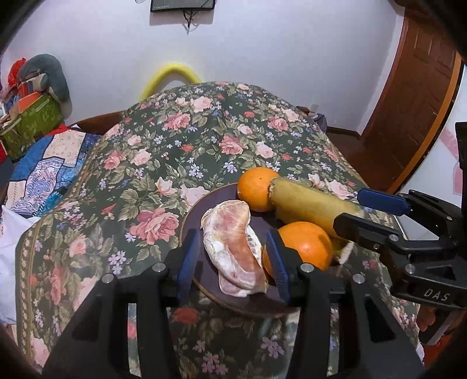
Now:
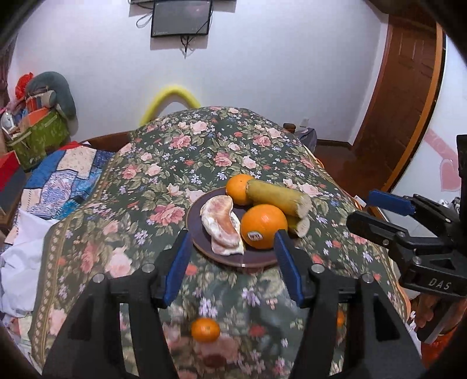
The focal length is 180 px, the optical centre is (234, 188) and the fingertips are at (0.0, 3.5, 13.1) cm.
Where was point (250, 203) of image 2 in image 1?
[272, 209]
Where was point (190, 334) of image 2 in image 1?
out of view
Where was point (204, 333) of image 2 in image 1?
out of view
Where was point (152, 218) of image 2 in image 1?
[133, 231]
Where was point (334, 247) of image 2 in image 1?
[370, 268]
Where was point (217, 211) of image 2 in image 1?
[227, 227]
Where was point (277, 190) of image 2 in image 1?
[321, 199]
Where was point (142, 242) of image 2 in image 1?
[119, 271]
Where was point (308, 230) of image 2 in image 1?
[350, 253]
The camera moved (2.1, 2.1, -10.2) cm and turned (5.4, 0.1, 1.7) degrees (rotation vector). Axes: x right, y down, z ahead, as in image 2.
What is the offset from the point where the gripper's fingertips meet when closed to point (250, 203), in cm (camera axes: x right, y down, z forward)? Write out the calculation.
Same point in image 1: (272, 209)
Lens distortion: small
With the camera's turn undone = (272, 209) rotated by (-5.4, -0.1, -1.7) degrees = (273, 225)
Disparity in x = 273 - 250 = 23 px
Pixels from centre = 273 - 234 = 39 px
Depth = (focal length * move right - pixels from centre * move ahead) / disparity = (180 * 2.1 - 39 * (-10.2)) / 23 = (378 - (-397.8)) / 23 = 775.8 / 23 = 33.7 cm
Right of the camera ≈ 3.2 cm
Down from the camera ≈ 2.9 cm
From the fingertips = (right, down, depth) - fingertips = (3.2, 2.9, 33.7) - (0.0, 3.5, 13.1) = (3.2, -0.6, 20.6) cm
Between the fingers? no
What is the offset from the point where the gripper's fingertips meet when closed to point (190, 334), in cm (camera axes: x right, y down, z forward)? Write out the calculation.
Same point in image 1: out of view, so can't triangulate
Depth ≈ 15.6 cm
Right of the camera ≈ -5.2 cm
Down from the camera ≈ 17.5 cm
From the fingertips = (right, down, depth) - fingertips = (-5.2, 17.5, 15.6) - (0.0, 3.5, 13.1) = (-5.2, 14.0, 2.5) cm
Between the fingers? no
